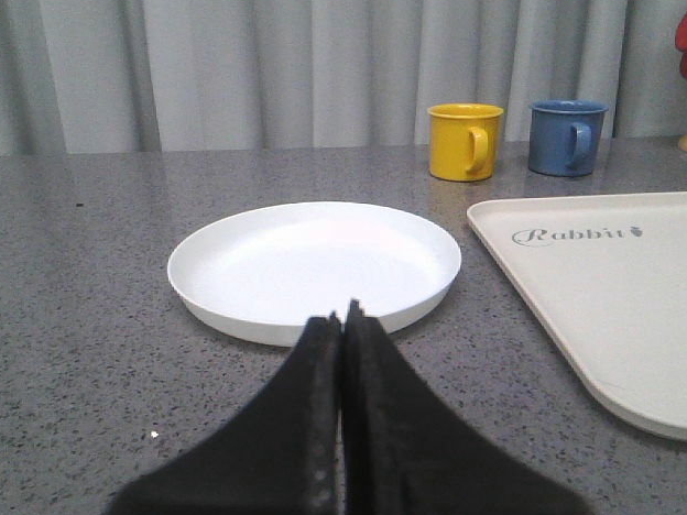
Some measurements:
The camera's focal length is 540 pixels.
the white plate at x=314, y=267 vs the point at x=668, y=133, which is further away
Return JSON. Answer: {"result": "point at x=668, y=133"}
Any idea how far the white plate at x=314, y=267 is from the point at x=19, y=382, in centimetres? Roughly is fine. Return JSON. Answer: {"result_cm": 18}
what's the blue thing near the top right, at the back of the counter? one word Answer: Mug
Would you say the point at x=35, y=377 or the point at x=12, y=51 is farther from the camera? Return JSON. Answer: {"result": "point at x=12, y=51"}
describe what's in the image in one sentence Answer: A dark gripper reaches over a speckled grey countertop with an empty white oval dish, a cream tray marked "Rabbit", and a yellow mug and a blue mug at the back.
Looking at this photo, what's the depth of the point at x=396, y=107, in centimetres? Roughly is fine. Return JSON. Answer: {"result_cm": 72}
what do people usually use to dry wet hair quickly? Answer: A hair dryer
